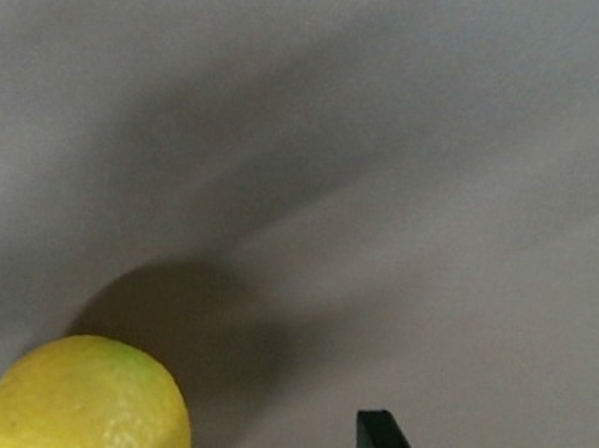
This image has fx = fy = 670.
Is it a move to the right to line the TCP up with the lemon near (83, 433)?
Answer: No
